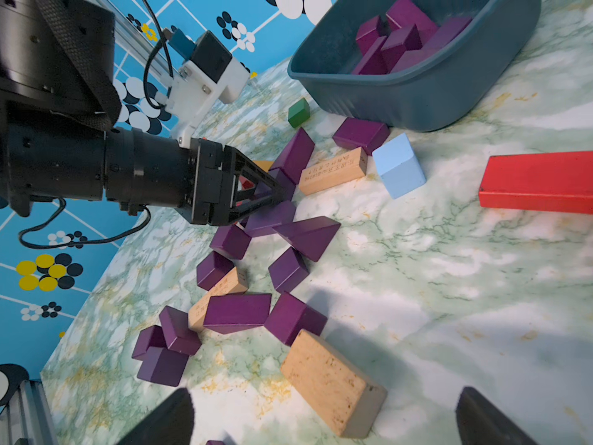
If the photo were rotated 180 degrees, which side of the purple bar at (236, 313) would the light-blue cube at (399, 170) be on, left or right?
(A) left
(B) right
A
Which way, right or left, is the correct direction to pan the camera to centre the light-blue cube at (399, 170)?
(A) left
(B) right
B
